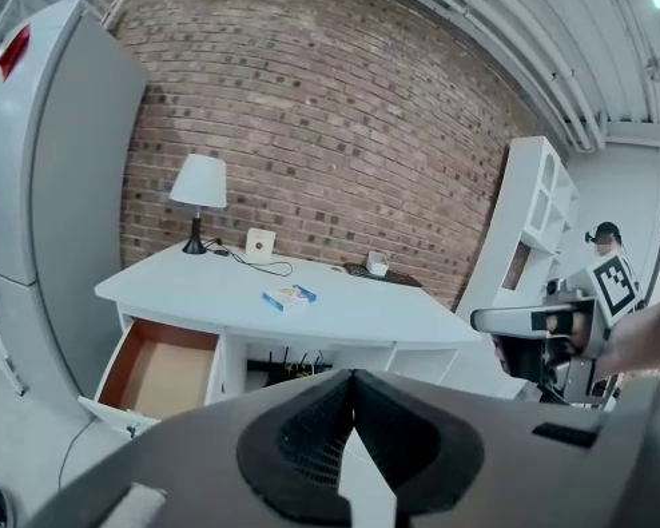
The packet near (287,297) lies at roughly 0.55 m from the camera.
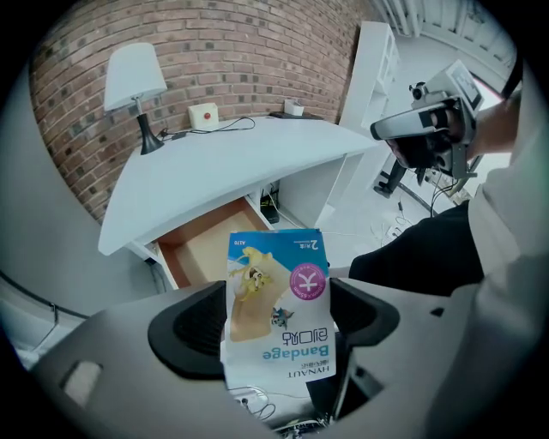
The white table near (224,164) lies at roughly 0.26 m from the camera.
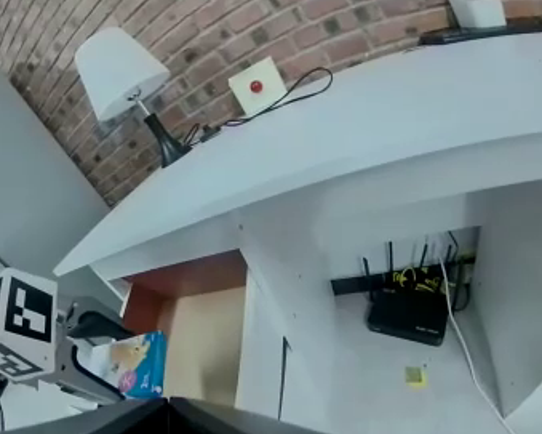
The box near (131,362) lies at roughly 0.23 m from the camera.
